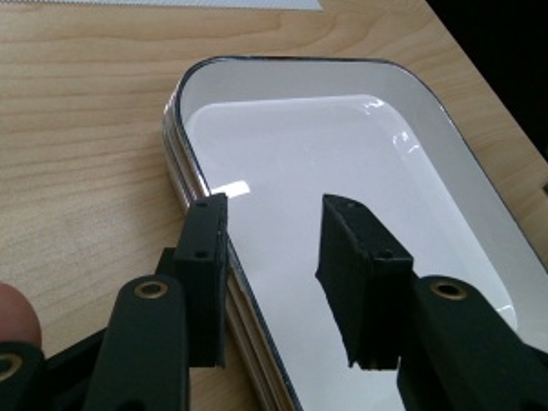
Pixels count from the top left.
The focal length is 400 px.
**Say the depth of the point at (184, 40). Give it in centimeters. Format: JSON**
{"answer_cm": 18.3}

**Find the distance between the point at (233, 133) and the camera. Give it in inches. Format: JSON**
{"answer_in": 6.6}

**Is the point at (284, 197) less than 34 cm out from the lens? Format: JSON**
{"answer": true}

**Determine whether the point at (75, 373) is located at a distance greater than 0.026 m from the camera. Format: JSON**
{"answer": true}

